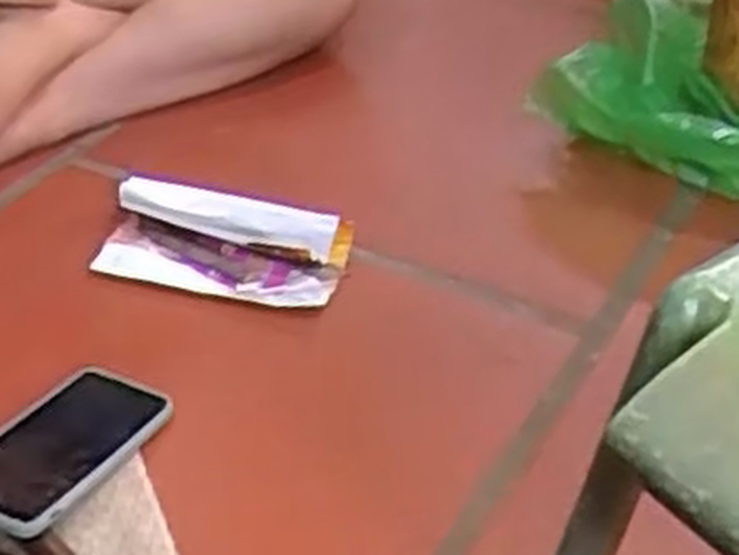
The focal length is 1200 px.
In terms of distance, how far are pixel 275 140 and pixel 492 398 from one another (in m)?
0.399

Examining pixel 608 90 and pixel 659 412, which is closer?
pixel 659 412

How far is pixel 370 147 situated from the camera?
115.2 cm

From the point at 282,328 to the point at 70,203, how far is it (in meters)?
0.253

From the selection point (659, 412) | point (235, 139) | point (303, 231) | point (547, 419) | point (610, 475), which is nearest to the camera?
point (659, 412)

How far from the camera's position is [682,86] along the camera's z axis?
108.0 cm

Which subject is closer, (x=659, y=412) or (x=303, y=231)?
(x=659, y=412)

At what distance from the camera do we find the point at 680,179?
102.7 centimetres

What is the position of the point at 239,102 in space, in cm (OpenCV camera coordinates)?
(-12.4, -16.7, 114.1)

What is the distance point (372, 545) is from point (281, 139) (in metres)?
0.439

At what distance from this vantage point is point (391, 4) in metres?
1.395

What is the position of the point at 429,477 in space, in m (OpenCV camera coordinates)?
(0.040, 0.136, 0.860)

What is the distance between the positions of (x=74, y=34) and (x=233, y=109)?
168 millimetres

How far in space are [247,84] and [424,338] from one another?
1.306 ft

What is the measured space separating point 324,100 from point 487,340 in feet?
1.198

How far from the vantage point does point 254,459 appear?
83.6cm

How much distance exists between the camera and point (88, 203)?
100.6 cm

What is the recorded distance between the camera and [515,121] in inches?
43.85

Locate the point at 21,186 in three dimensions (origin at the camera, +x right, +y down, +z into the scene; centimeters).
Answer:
(-30.8, -7.9, 104.1)

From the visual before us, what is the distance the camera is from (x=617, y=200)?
1046 mm

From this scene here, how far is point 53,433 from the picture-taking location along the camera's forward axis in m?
0.768

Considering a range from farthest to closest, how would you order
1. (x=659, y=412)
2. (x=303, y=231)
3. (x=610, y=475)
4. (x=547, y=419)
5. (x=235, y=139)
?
(x=235, y=139) → (x=303, y=231) → (x=547, y=419) → (x=610, y=475) → (x=659, y=412)
